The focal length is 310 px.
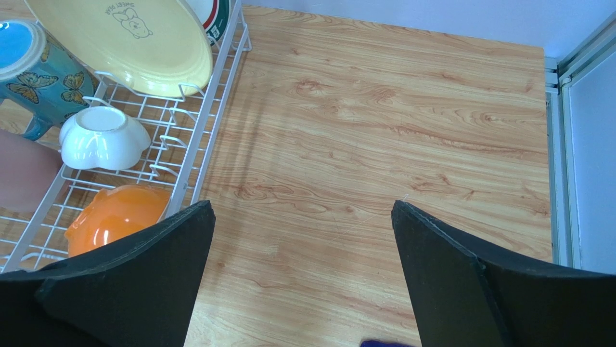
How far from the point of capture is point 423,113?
0.47m

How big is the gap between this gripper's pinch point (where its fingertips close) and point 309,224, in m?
0.27

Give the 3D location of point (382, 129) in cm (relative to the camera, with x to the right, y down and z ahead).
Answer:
(11.7, -6.3, 46.3)

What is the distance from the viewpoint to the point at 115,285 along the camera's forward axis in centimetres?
7.3

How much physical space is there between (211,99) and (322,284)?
0.878 ft

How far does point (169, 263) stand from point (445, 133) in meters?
0.45

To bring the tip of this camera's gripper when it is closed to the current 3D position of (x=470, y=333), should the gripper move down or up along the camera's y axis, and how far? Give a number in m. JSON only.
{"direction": "down", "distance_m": 0.024}

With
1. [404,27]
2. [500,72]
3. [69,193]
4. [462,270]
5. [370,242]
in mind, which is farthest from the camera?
[404,27]

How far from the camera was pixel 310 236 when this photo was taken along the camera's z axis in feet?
1.35

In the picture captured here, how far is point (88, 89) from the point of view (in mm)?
405

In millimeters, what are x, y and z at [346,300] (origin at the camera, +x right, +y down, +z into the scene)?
(52, 159, 383)

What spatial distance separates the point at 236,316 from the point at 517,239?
37.2 centimetres

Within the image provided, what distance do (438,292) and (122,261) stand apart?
92 mm

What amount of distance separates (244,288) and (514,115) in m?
0.46

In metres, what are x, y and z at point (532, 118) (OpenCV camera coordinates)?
(0.343, -0.080, 0.460)

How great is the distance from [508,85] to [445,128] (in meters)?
0.13

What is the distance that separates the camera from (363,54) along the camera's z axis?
511 mm

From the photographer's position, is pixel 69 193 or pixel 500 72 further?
pixel 500 72

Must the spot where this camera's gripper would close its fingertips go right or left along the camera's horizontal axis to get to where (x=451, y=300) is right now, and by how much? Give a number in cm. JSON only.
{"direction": "right", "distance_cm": 4.3}

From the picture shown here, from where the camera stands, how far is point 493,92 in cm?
47.7

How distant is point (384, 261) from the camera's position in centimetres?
39.7

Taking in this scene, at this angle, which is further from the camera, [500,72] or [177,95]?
[500,72]

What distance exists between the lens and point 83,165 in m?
0.35

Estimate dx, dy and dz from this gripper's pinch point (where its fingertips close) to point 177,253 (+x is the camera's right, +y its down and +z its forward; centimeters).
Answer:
(-4.3, 1.1, -4.3)

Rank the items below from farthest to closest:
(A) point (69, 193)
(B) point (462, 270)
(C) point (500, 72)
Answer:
(C) point (500, 72) → (A) point (69, 193) → (B) point (462, 270)

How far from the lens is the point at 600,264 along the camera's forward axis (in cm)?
40.7

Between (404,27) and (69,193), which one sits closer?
(69,193)
